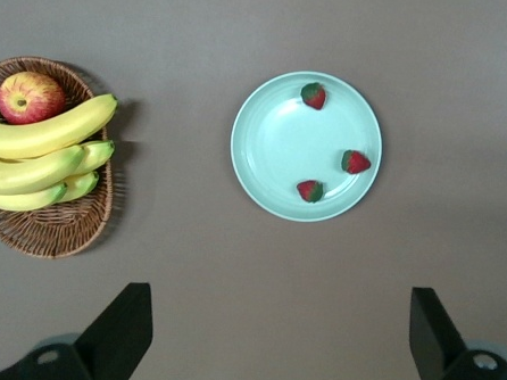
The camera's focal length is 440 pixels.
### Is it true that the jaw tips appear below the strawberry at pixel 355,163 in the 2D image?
Yes.

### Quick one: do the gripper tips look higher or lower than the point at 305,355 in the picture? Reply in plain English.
In the picture, the gripper tips appear higher than the point at 305,355.

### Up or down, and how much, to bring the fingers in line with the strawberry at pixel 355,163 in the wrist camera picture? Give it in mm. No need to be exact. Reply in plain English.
Shift 4 mm up to line up.

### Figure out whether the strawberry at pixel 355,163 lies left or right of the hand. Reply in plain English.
Right.

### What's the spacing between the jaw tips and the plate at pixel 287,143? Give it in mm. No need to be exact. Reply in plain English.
My estimate: 439 mm.

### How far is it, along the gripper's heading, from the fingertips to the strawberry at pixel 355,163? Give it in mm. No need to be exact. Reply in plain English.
409 mm from the fingertips.

